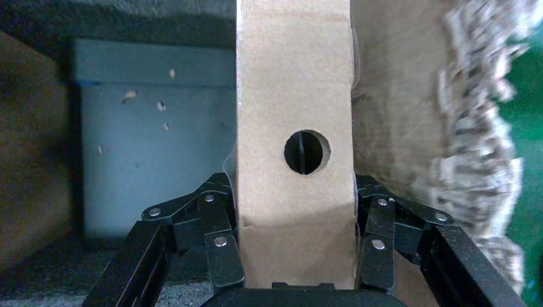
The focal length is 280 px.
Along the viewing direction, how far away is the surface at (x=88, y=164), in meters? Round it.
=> 0.30 meters
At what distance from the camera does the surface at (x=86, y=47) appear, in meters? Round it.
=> 0.28 meters
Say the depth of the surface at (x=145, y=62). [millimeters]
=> 289 millimeters
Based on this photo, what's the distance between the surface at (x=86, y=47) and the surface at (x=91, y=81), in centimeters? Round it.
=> 3 centimeters
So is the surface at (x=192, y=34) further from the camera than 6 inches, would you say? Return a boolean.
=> true
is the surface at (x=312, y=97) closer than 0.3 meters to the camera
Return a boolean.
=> true
